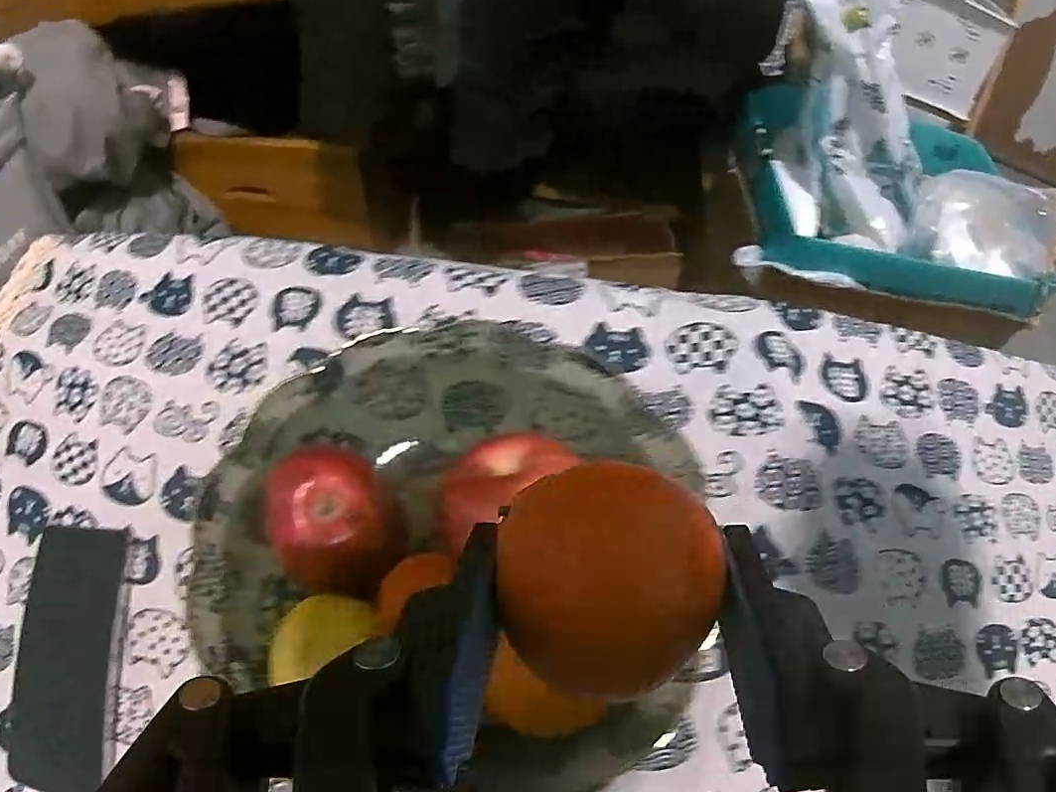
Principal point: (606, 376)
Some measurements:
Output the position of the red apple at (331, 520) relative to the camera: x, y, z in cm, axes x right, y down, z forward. (-11.7, 5.9, 23.8)
